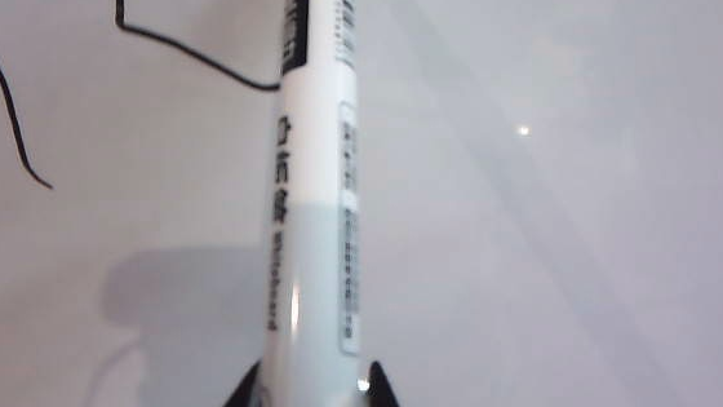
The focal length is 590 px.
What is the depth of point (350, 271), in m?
0.093
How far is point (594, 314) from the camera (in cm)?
20.5
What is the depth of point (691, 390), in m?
0.217
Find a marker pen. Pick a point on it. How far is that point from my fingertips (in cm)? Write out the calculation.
Where the fingertips would meet: at (319, 375), depth ≈ 9.6 cm
Marker pen: at (316, 160), depth ≈ 9.6 cm
Forward = object depth - fingertip depth = 9.6 - 9.6 = 0.0 cm
Right of the fingertips ≈ 0.0 cm
Down from the fingertips ≈ -3.5 cm
Total distance = √(forward² + right² + down²) = √(0.0² + 0.0² + (-3.5)²) = 3.5 cm
